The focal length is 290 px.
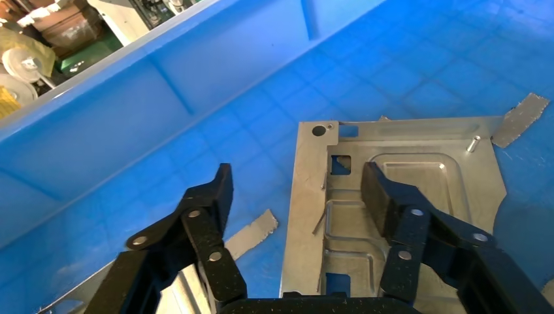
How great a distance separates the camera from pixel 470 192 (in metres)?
0.175

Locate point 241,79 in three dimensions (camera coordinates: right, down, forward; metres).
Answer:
(-0.036, -0.079, 0.278)

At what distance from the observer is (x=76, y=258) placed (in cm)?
22.9

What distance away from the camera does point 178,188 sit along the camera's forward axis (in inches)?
9.58

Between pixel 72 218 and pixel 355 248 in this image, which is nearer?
pixel 355 248

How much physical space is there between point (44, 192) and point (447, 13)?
1.354 feet

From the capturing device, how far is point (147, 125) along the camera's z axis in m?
0.256

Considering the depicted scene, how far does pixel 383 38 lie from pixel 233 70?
0.507ft

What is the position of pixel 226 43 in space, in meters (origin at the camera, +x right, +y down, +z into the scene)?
(-0.045, -0.102, 0.247)

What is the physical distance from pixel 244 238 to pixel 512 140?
7.72 inches

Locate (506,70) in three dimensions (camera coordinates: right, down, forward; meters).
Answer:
(0.185, -0.073, 0.228)

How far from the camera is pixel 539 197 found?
0.563ft

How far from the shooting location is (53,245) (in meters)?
0.243

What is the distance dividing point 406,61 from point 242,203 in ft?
0.646

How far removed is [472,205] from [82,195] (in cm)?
31.5

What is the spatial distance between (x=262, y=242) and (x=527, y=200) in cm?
16.8

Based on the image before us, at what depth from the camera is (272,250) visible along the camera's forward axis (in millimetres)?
194

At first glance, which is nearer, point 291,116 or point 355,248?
point 355,248

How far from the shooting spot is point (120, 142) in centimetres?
25.2

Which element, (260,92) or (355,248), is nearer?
(355,248)

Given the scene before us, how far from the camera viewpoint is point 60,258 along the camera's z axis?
0.234 m
